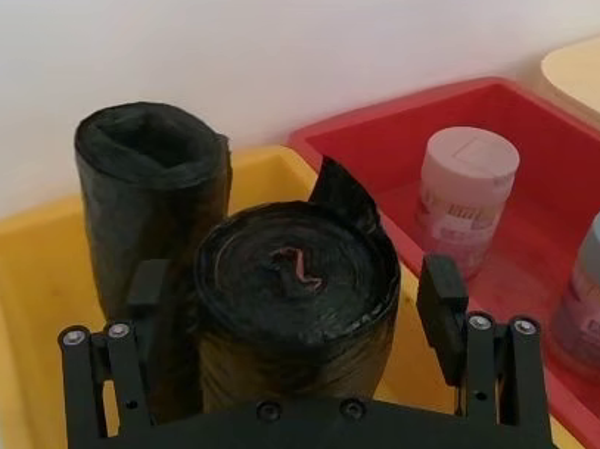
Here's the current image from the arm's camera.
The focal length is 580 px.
Q: If I'm looking through this camera, how far away is the spot at <185, 174>? A rough figure will do. Say it as you would aloud.
A: seven inches
Q: From the camera's viewpoint, is the spot at <353, 405> closer in than the spot at <566, 161>?
A: yes
Q: how far away is the spot at <95, 159> from the camera in this shot
A rough figure will do. Say it as you would aloud.
A: seven inches
Q: Find the depth of the spot at <46, 18>. A rough figure will do. Say it as you would aloud.
A: ten inches
Q: From this vantage point, how far off is the spot at <395, 409>? A rough figure will do. Say it as you would aloud.
A: four inches
Q: what depth is the spot at <86, 440> at
A rough figure will do. Say it as you would aloud.
A: five inches
